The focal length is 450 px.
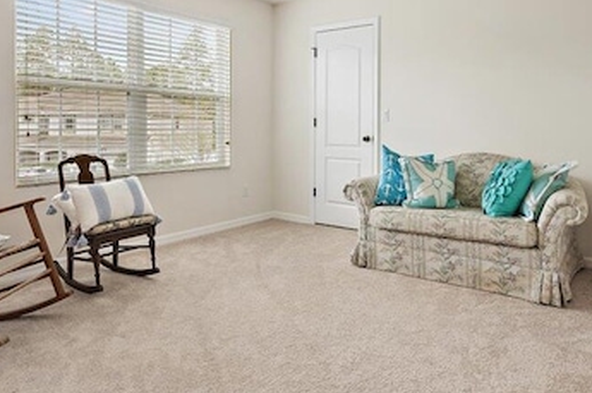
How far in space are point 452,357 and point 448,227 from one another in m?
1.12

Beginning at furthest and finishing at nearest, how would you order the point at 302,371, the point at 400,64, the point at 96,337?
the point at 400,64 > the point at 96,337 > the point at 302,371

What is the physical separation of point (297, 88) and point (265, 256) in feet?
6.94

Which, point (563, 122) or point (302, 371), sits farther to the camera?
point (563, 122)

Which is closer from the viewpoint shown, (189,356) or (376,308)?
(189,356)

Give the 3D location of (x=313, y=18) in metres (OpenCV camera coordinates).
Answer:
(0.21, -2.04, 4.88)

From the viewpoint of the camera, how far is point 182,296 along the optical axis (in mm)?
3205

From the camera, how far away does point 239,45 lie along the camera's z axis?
16.2 feet

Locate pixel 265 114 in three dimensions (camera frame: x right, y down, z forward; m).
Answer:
(-0.33, -1.01, 5.36)

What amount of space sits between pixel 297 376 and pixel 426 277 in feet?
4.98

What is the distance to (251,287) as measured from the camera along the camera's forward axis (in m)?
3.30

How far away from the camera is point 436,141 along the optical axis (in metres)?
4.10

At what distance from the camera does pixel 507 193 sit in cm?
298

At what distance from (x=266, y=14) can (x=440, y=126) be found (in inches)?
100

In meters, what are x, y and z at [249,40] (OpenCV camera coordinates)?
(-0.50, -1.80, 5.04)

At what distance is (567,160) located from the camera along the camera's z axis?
11.0 ft

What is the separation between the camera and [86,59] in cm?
385

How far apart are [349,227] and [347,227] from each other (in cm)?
3

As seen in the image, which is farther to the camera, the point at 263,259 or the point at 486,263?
the point at 263,259

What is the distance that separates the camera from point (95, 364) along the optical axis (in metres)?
2.37

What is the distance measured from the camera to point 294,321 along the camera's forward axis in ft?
8.89

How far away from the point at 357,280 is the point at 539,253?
50.1 inches

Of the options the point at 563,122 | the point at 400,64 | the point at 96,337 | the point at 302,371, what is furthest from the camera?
the point at 400,64
